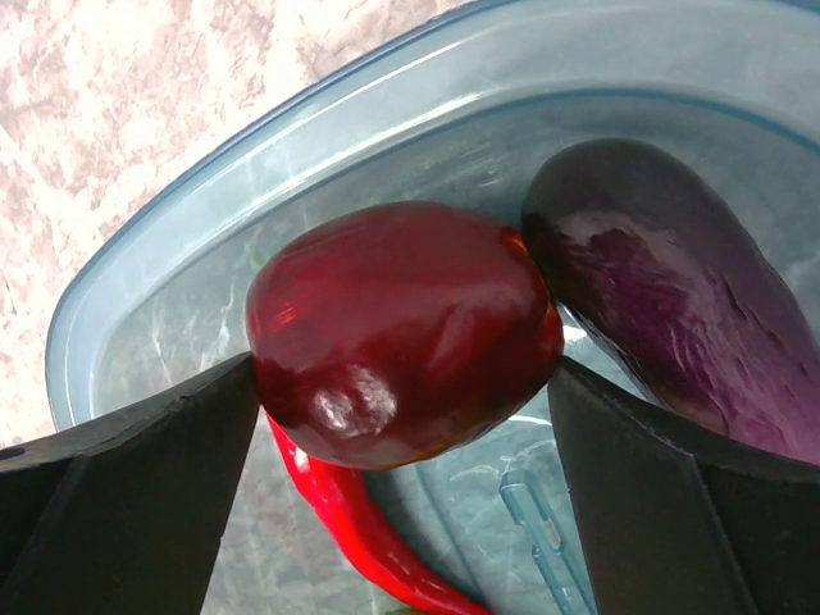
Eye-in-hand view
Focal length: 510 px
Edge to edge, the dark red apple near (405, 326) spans 0.076 meters.
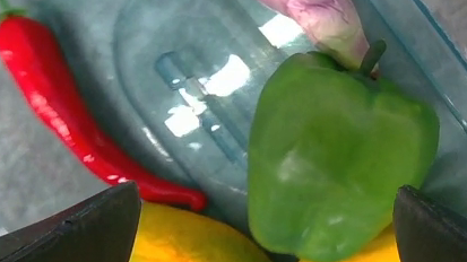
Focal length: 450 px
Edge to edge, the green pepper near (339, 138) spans 0.071 meters.
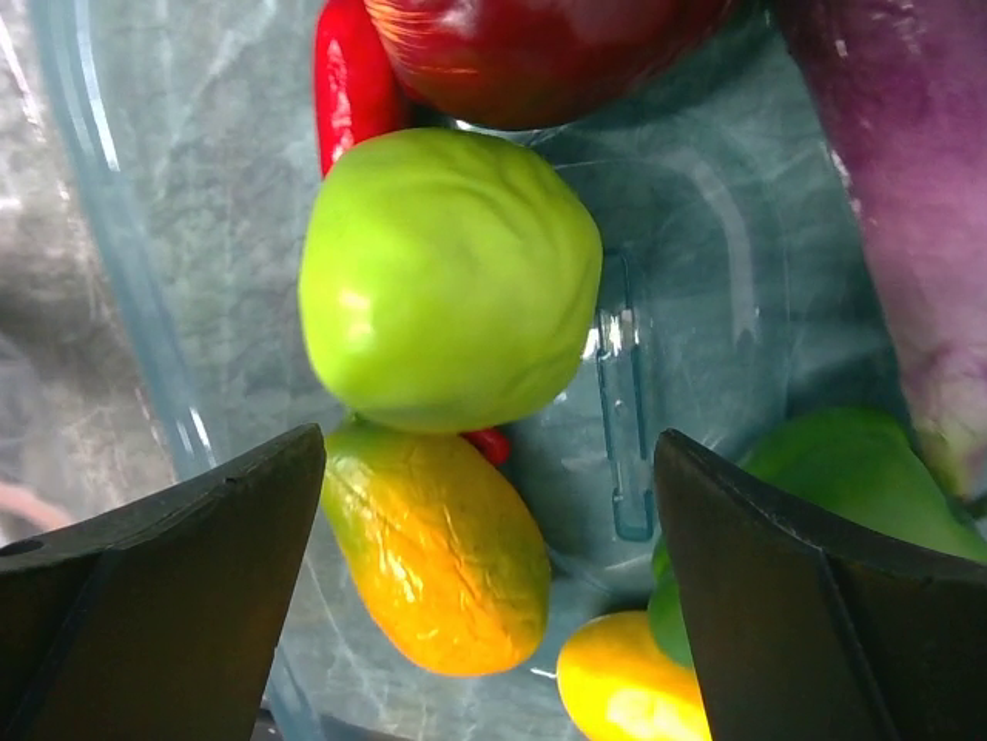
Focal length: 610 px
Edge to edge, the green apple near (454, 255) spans 0.069 meters.
